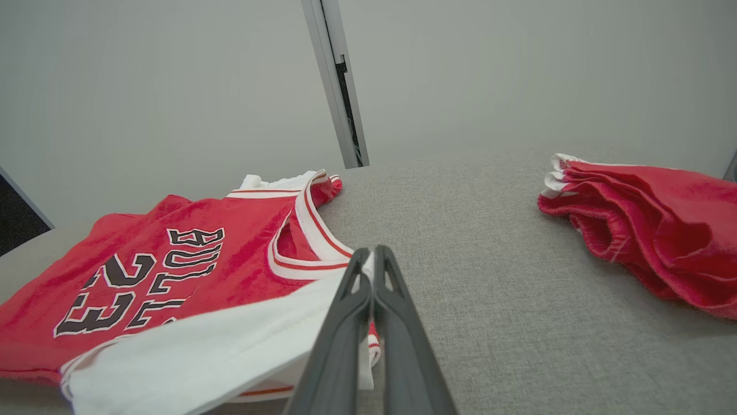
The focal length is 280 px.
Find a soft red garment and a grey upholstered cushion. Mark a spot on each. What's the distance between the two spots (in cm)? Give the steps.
Soft red garment: pixel (651, 214), depth ≈ 16.3 cm
Grey upholstered cushion: pixel (556, 339), depth ≈ 15.9 cm
Gap across the image ≈ 9.6 cm
Depth gap = 16.3 - 15.9 = 0.4 cm
Straight-line distance = √(gap across the image² + depth gap²) = √(9.6² + 0.4²) = 9.6 cm
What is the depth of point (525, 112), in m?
0.605
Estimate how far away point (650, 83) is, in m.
0.540
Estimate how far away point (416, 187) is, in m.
0.339
